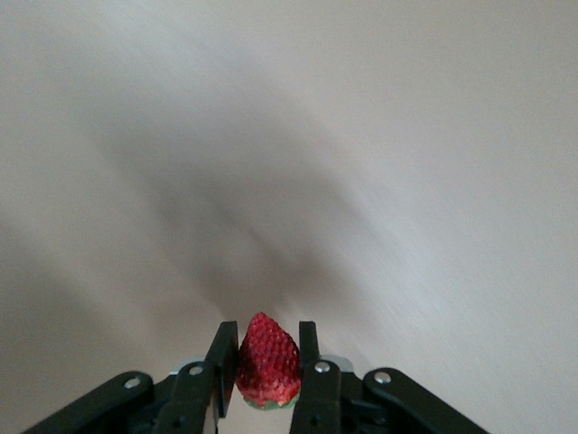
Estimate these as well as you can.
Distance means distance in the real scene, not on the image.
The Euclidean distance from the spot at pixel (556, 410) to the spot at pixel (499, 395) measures 30 mm.
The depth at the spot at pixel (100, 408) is 100 mm.
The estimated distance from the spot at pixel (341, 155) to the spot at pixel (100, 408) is 152 mm.
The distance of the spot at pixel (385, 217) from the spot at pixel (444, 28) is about 107 mm.
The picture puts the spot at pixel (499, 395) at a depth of 188 mm.
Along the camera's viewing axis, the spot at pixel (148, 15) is 198 mm out.
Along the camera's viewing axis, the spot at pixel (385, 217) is 191 mm out.
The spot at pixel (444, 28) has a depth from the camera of 187 mm.
